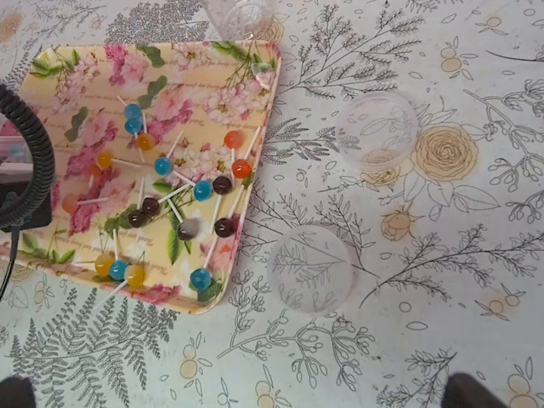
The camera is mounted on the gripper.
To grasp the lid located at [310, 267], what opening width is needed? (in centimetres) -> Somewhere near 5.6 centimetres.
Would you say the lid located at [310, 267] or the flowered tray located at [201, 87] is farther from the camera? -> The flowered tray is more distant.
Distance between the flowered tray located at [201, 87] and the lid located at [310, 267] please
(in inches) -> It comes to 7.1 inches.
